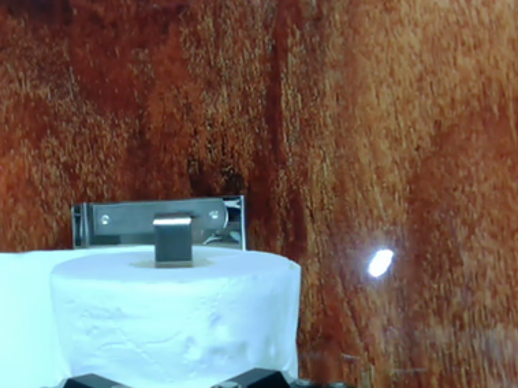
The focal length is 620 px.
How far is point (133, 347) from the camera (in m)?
0.220
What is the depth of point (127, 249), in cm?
36.3
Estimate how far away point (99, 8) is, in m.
0.373
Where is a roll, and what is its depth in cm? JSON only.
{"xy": [168, 328], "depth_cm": 21.7}
